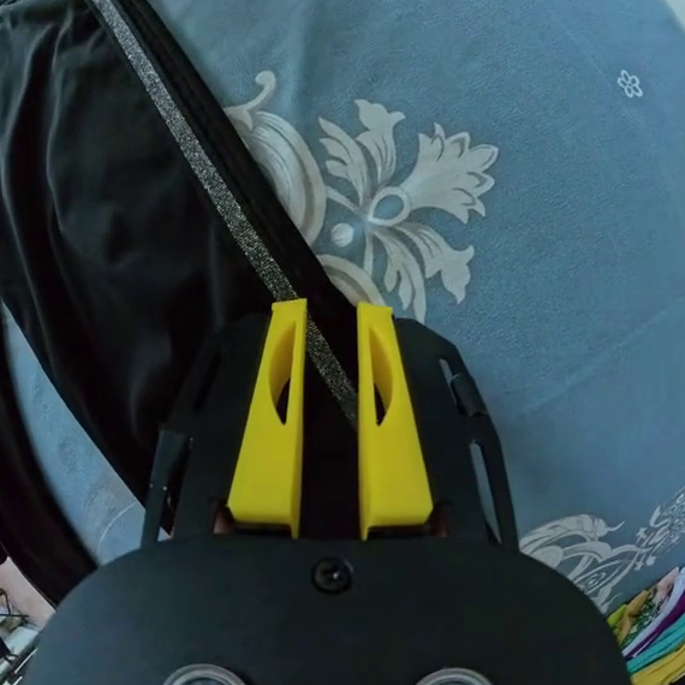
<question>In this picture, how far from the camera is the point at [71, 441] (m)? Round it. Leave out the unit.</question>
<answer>0.24</answer>
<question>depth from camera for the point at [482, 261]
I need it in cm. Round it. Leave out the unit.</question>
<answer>18</answer>
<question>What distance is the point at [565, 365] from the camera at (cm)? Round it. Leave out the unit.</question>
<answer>19</answer>
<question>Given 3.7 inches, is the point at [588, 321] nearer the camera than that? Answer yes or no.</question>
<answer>No.</answer>
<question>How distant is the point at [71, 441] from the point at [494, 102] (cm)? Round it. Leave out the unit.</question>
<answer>41</answer>
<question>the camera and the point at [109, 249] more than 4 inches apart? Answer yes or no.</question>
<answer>Yes.</answer>
